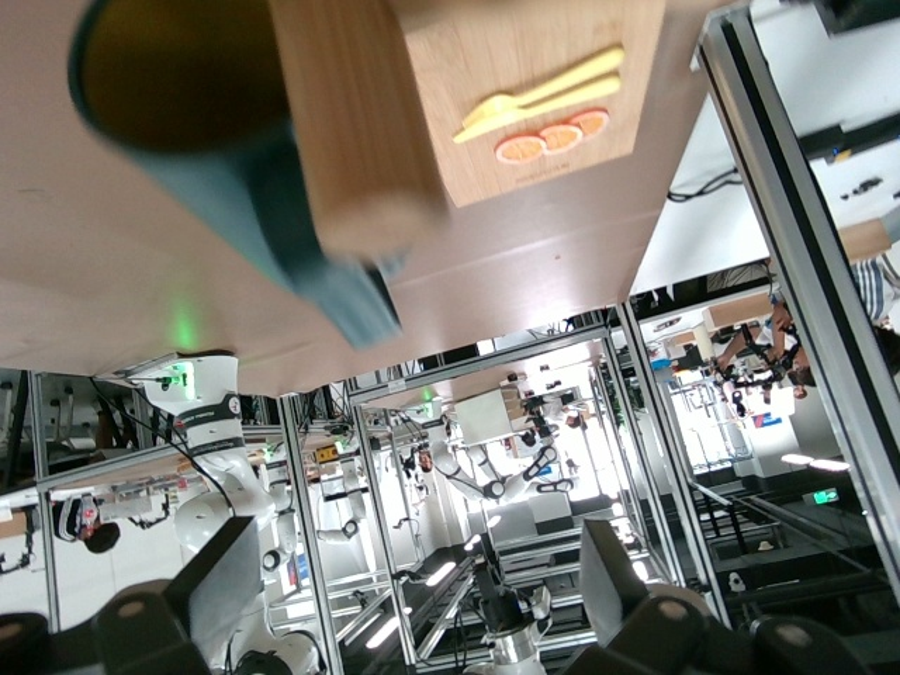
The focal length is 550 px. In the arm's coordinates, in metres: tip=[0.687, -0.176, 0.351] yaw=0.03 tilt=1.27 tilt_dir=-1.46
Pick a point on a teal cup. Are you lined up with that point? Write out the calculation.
Teal cup: pixel (176, 80)
Spot straight below the gripper: above the picture
Offset right in the picture ≈ -0.044 m
Offset up in the picture ≈ 0.011 m, after correcting for the viewing angle (in raw pixels, the point is below the landing spot)
Picture right, in the arm's axes = (cos(yaw), sin(yaw)) = (cos(0.03), sin(0.03)) = (1.000, 0.030)
Picture up, in the arm's axes = (-sin(yaw), cos(yaw)) = (-0.030, 1.000)
Move = offset right · picture right + offset up · picture up = -0.044 · (1.000, 0.030) + 0.011 · (-0.030, 1.000) = (-0.044, 0.010) m
Goal = tip + move = (0.687, -0.176) + (-0.044, 0.010) = (0.643, -0.166) m
Length of the move = √((-0.044)² + 0.010²) = 0.045 m
Lined up (within 0.02 m)? 0.045 ≥ 0.02, so no
